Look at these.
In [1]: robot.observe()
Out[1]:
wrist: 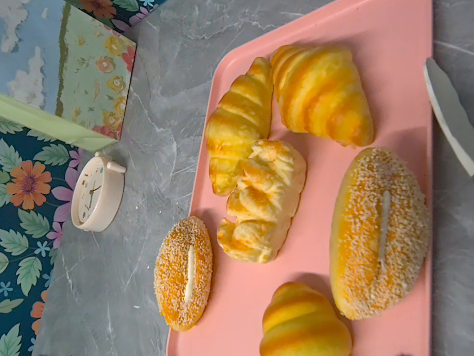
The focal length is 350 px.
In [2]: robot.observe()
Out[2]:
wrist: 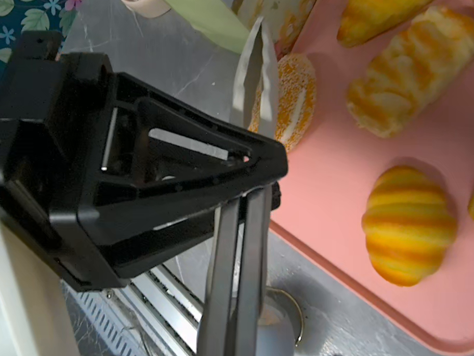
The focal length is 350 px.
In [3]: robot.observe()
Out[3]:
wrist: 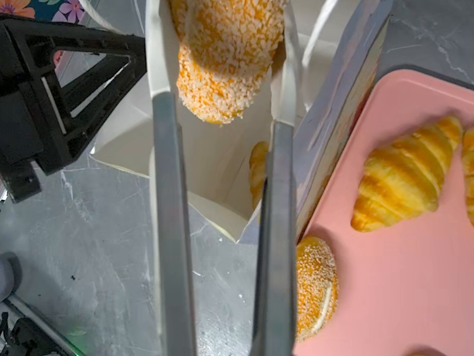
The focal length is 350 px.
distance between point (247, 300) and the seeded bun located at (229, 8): 379 millimetres
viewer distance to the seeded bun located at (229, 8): 114 millimetres
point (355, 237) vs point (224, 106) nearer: Point (224, 106)
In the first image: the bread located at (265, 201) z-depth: 315 millimetres
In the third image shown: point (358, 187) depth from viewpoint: 422 millimetres
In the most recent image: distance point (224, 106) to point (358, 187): 325 millimetres
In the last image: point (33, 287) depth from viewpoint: 526 millimetres
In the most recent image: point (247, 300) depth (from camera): 439 millimetres
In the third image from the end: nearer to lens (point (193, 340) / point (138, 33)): Point (193, 340)
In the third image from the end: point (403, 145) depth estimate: 285 millimetres
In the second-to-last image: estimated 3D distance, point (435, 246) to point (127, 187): 250 millimetres
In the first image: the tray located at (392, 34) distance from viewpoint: 317 millimetres
